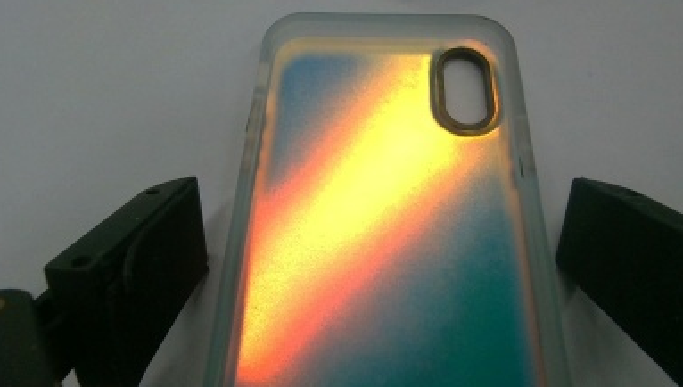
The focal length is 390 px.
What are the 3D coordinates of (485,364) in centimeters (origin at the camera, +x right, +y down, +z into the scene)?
(3.3, 3.9, 8.7)

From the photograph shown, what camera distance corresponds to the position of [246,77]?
0.120m

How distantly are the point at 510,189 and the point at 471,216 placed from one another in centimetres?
1.4

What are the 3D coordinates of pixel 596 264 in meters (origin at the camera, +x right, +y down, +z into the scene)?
(0.052, 0.014, 0.078)

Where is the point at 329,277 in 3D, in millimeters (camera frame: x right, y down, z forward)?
(-3, 21, 95)

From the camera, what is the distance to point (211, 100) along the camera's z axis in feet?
0.384

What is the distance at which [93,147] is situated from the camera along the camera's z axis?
0.110 meters

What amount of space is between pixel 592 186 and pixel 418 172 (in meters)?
0.042

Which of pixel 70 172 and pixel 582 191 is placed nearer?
pixel 582 191

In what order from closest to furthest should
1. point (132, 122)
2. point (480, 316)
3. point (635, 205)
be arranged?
point (635, 205) → point (480, 316) → point (132, 122)

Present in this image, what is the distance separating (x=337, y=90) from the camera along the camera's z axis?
0.118 meters

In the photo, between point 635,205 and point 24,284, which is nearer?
point 635,205

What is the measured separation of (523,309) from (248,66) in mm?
104

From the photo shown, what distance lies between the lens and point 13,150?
11.0 cm

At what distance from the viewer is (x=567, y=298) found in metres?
0.093

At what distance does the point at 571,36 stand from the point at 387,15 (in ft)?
0.201

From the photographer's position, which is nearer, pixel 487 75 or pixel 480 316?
pixel 480 316

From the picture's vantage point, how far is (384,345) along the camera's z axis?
8.9cm

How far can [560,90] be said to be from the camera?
11.8cm

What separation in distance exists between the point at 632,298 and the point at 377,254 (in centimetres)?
5.2

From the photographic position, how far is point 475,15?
131 mm

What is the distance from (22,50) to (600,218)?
0.172 metres

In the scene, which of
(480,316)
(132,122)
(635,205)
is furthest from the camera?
(132,122)
